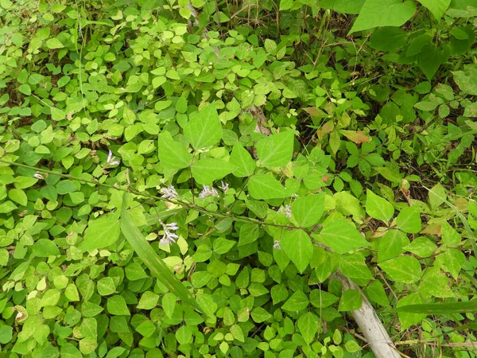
Which is nearer to us in this shot, the spot at pixel <100, 200> or the spot at pixel <45, 105>? Format: JSON
Answer:
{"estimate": "spot at pixel <100, 200>"}
From where this photo was taken, how far away is the dead leaf at <356, 136> (centimetres)? Format: JSON
Answer:
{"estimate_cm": 66.6}
If I'm looking through this camera, how far away is the spot at pixel <248, 125> (centimetres)? Format: JSON
Answer:
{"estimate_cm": 63.4}
What depth would a depth sensor at the camera report for the spot at pixel <98, 126> (centimetres)? Format: JSON
Answer:
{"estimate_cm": 65.4}
I'd like to know the distance between the spot at pixel <248, 125> and the dead leaf at <356, 136>. I need it in centimetres. Format: JSON
Answer:
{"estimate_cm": 17.7}
